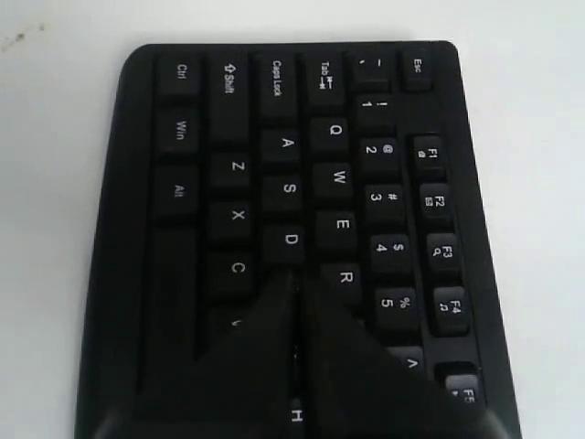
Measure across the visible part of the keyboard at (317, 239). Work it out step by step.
Real span ≈ 14.3 cm
Edges: (95, 241), (487, 239)
Span in the image = sqrt((487 - 95)^2 + (241 - 239)^2) = 392 px
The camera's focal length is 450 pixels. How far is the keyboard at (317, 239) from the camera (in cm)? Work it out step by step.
Distance from the camera = focal length * real span / span in the image = 450 * 14.3 / 392 = 16.4 cm
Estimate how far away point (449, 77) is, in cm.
18.6
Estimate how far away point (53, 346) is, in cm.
16.3
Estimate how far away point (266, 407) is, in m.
0.06
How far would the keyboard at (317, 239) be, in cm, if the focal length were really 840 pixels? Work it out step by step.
Distance from the camera = focal length * real span / span in the image = 840 * 14.3 / 392 = 30.6 cm
